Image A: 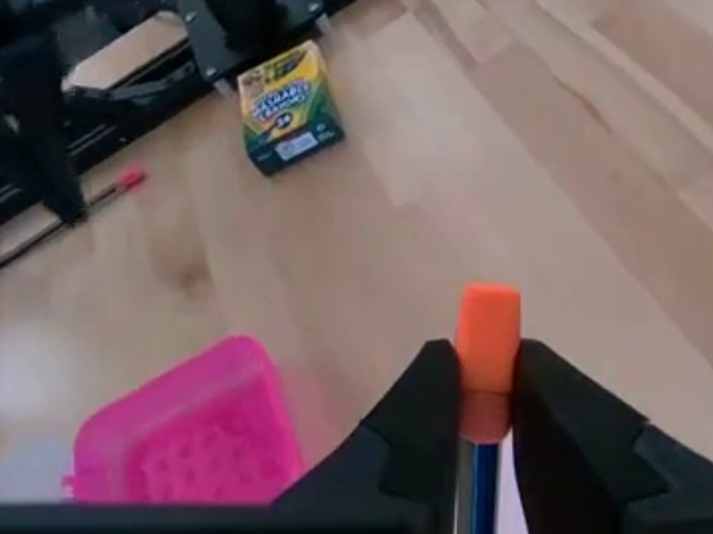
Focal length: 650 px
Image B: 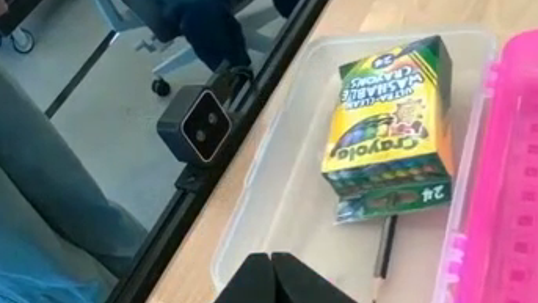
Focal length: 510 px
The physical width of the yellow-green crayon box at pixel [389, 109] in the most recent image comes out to 70 mm.
